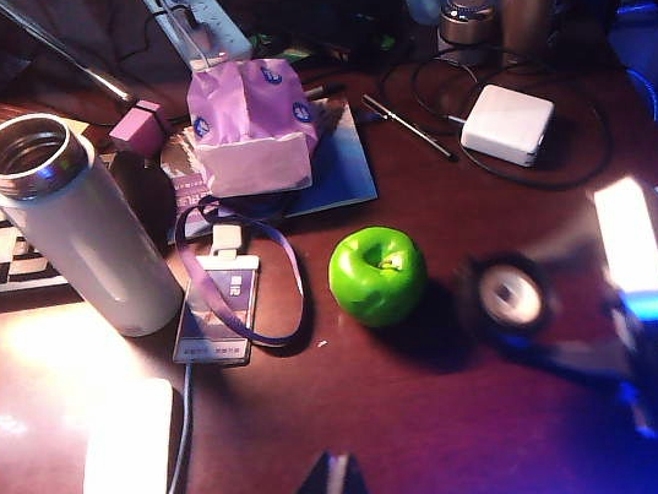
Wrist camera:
The purple strap near column 204, row 285 is positioned to the gripper's left.
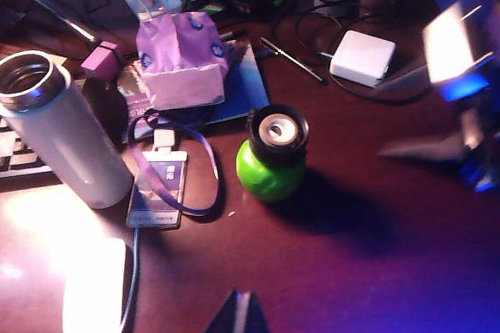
The purple strap near column 152, row 178 is positioned to the gripper's left.
